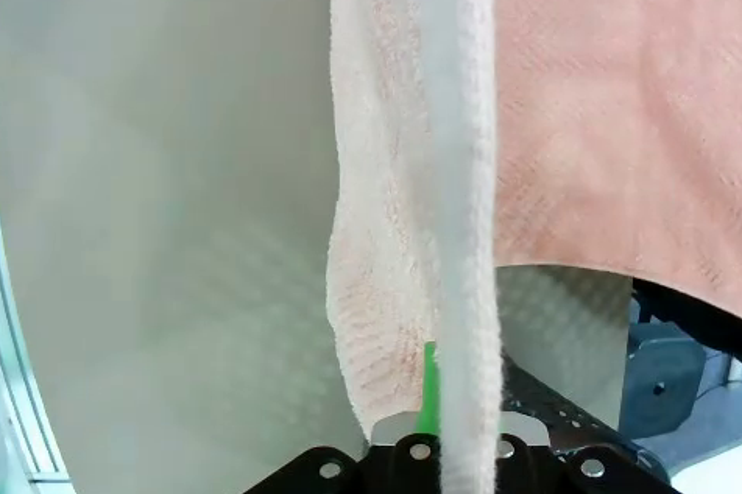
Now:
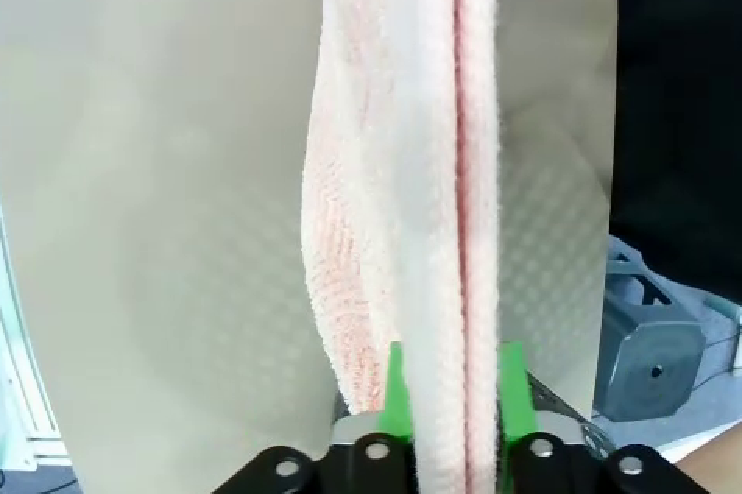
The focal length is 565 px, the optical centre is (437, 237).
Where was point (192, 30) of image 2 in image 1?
[213, 48]
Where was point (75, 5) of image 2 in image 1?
[85, 19]
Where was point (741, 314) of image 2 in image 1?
hidden
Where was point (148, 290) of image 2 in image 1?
[167, 326]
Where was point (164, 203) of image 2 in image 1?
[184, 232]
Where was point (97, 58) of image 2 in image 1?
[110, 77]
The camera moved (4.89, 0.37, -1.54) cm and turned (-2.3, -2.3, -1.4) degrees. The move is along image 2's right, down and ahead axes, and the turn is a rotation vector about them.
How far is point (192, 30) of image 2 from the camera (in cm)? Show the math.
Same point in image 1: (213, 48)
Lens distortion: too large to triangulate
Depth by eye ~ 42.3 cm
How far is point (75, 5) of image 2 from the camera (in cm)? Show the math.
Same point in image 1: (85, 19)
Lens distortion: too large to triangulate
Depth by eye ~ 38.8 cm
